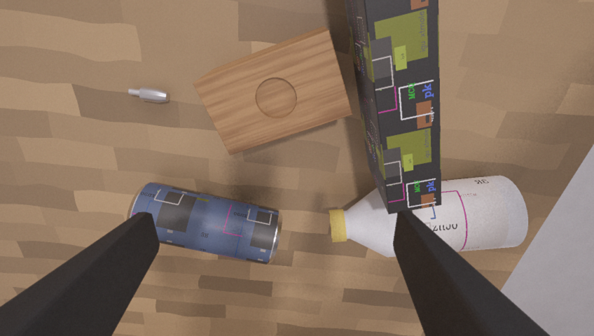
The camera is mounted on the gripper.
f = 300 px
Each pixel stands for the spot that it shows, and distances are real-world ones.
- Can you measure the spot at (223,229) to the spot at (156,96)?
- Approx. 126mm.
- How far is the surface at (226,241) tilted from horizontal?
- Approx. 14°.
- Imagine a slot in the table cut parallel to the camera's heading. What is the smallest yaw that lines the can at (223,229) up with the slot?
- Approx. 77°.
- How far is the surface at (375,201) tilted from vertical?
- Approx. 8°.
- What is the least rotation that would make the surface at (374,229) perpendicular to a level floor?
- Approx. 51°.
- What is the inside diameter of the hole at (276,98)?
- Approx. 28mm.
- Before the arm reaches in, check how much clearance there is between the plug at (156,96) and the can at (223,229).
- Approx. 76mm.
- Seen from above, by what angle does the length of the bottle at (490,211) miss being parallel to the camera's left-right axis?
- Approx. 7°.
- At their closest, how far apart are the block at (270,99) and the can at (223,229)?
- Approx. 65mm.
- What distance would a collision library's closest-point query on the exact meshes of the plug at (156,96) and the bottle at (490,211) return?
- Approx. 171mm.
